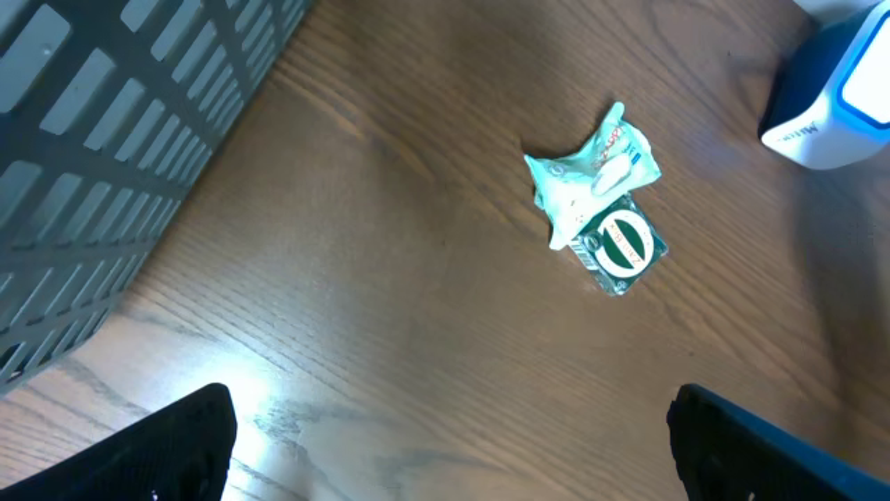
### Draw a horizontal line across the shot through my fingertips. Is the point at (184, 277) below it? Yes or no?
No

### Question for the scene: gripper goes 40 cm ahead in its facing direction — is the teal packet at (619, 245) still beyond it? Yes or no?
No

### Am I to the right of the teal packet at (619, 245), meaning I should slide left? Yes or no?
No

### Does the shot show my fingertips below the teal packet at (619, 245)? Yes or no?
Yes

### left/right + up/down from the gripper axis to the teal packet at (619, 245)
14.2 cm right, 8.8 cm down

